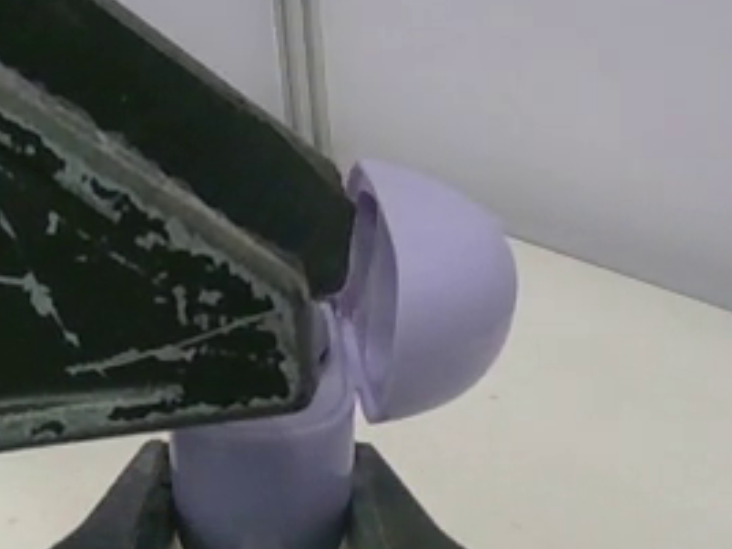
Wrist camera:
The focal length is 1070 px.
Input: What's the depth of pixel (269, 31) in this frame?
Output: about 958 mm
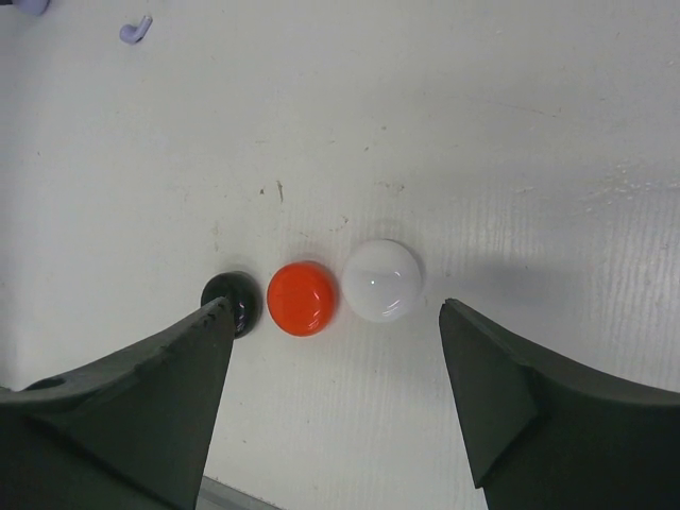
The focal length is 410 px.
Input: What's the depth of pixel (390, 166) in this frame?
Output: about 256 mm
